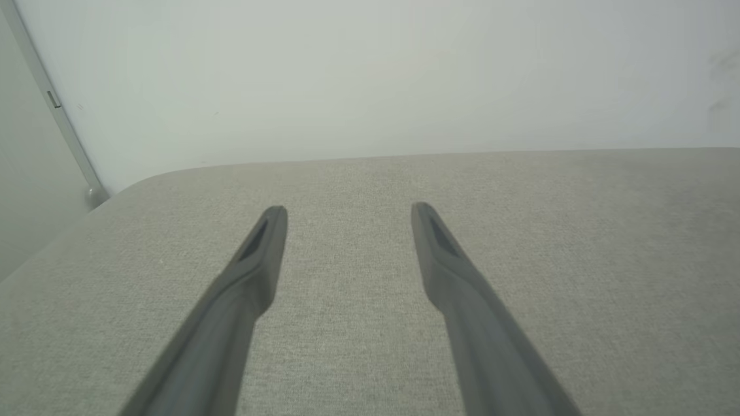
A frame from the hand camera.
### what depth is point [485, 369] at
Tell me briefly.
From the viewpoint of this photo, point [485, 369] is 63 mm away.

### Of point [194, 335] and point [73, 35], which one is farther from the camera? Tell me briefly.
Between point [194, 335] and point [73, 35], the one that lies farther from the camera is point [73, 35].

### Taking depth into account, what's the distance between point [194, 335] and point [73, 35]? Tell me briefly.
The segment joining point [194, 335] and point [73, 35] has a length of 850 mm.

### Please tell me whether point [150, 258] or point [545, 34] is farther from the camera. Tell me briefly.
Ranking point [150, 258] and point [545, 34] by depth, the farther comes out as point [545, 34].

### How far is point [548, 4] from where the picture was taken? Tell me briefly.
The camera sees point [548, 4] at a depth of 547 mm.

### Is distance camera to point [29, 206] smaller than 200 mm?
no

